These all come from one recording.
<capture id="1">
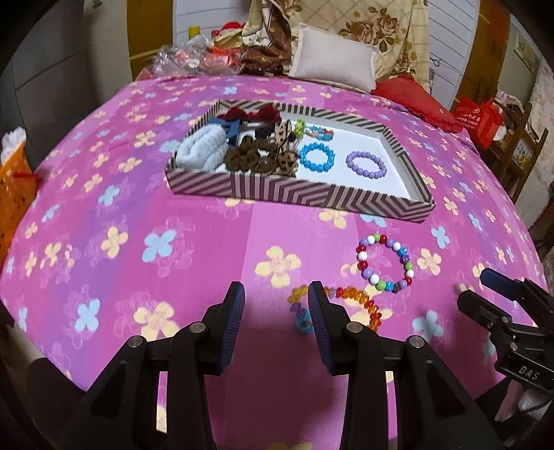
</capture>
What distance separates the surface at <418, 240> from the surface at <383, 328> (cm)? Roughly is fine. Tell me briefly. 13cm or so.
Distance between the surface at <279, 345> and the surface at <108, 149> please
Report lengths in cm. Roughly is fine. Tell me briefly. About 44cm apart.
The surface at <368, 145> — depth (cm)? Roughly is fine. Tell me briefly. The depth is 34cm.
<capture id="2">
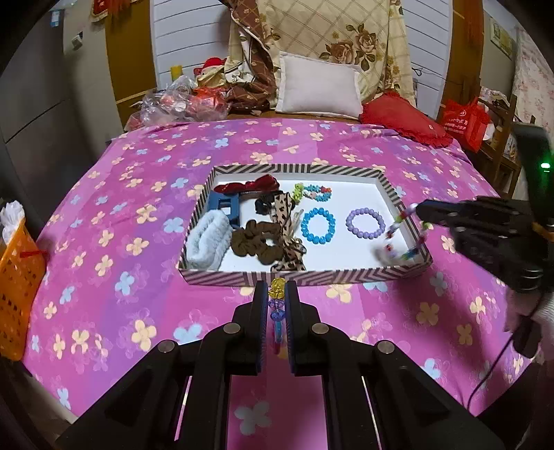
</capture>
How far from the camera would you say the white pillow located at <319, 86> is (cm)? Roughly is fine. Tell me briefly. I'd estimate 78cm.
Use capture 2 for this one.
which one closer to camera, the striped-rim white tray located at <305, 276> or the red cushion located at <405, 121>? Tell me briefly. The closer one is the striped-rim white tray.
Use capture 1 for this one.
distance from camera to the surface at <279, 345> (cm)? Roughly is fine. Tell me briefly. 15cm from the camera.
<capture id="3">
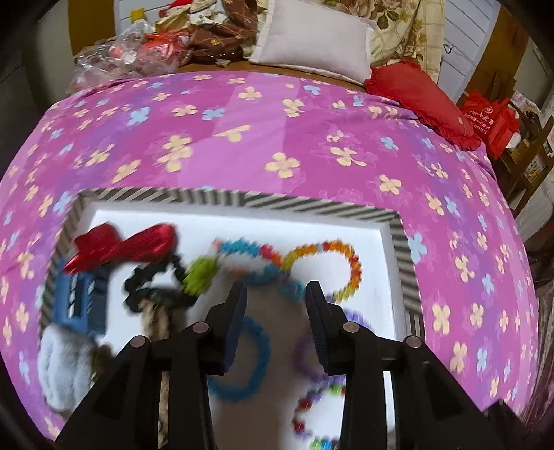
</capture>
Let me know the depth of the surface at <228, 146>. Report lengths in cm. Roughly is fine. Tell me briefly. 23cm, roughly.
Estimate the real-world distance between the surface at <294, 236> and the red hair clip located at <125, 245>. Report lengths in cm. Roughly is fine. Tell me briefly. Best guess: 15cm.
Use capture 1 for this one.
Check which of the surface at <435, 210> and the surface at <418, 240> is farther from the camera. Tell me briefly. Probably the surface at <435, 210>.
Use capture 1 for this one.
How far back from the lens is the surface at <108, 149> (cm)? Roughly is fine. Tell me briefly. The depth is 29cm.
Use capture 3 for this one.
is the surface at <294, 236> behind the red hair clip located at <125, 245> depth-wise Yep.
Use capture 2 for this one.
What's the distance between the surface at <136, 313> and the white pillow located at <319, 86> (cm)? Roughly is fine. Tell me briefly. Close to 102cm.
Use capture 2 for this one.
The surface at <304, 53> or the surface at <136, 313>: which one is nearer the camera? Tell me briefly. The surface at <136, 313> is in front.
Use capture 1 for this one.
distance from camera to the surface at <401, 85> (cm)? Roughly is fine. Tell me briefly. I'd say 64cm.
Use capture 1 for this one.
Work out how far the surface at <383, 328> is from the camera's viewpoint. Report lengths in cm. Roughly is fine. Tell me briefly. Somewhere near 16cm.
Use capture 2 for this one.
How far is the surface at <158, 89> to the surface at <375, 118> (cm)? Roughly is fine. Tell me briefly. Estimated: 116cm.
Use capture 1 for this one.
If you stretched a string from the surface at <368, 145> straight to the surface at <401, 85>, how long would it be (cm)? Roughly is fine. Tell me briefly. Close to 68cm.
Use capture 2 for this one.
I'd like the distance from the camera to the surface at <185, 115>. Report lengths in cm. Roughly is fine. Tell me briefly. 74cm or so.
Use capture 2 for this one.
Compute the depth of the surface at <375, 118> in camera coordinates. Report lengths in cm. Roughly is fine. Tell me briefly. That's 72cm.
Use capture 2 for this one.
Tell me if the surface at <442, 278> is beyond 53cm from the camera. Nope.
